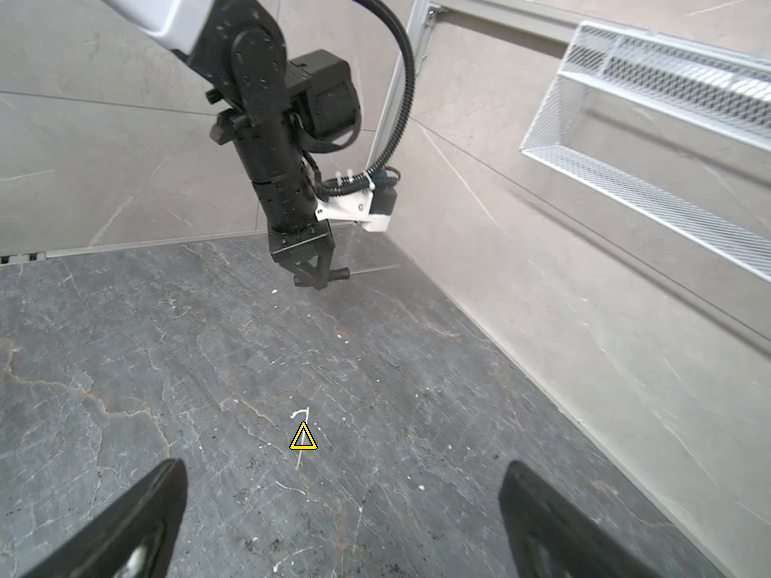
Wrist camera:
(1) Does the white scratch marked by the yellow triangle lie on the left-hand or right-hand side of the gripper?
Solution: left
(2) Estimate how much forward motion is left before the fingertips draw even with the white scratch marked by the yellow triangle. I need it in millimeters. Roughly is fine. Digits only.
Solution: 198
